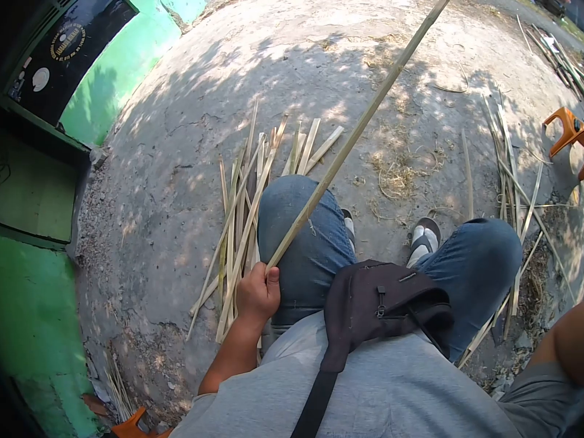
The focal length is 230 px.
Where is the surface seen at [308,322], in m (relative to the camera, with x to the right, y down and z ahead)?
(0.025, 0.178, 0.357)

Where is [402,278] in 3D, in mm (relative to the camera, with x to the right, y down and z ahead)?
(181, 99, 331)

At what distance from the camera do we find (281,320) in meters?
0.420

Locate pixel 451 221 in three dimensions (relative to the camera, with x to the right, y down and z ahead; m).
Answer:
(0.585, 0.006, 0.677)

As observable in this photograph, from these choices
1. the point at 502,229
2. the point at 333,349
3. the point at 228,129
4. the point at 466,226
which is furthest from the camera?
the point at 228,129

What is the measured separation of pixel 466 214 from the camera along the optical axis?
2.170ft

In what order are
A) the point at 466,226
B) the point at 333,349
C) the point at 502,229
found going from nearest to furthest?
the point at 333,349, the point at 502,229, the point at 466,226

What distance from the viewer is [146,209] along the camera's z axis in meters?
0.965

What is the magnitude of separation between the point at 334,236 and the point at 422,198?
1.694 ft

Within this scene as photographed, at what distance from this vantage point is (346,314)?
27.9 cm

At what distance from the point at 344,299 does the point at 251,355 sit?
0.214 meters

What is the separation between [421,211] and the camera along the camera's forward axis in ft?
2.337

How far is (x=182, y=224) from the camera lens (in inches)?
35.19

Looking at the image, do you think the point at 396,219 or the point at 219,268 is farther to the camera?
the point at 219,268

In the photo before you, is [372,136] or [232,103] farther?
[232,103]

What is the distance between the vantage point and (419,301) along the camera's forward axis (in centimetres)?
30.5

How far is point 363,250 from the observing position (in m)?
0.743

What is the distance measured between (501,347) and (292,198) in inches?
41.74

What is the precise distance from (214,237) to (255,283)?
518mm

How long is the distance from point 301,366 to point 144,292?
998mm

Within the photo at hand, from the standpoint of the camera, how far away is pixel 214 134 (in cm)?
100.8

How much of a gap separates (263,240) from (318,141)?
0.572m

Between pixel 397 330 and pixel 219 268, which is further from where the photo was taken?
pixel 219 268
